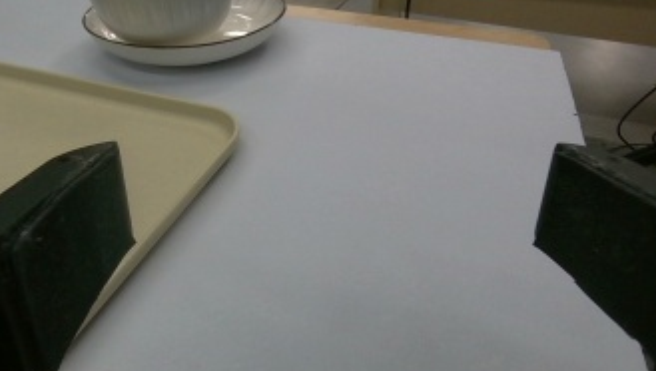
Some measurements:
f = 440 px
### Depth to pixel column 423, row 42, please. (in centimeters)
approx. 41.7 cm

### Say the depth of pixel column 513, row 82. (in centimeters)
approx. 35.4 cm

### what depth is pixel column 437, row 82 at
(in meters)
approx. 0.351 m

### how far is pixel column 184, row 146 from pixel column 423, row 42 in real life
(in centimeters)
approx. 26.1 cm

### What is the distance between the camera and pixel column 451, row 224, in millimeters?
approx. 228 mm

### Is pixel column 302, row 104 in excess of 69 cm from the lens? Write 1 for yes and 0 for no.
0

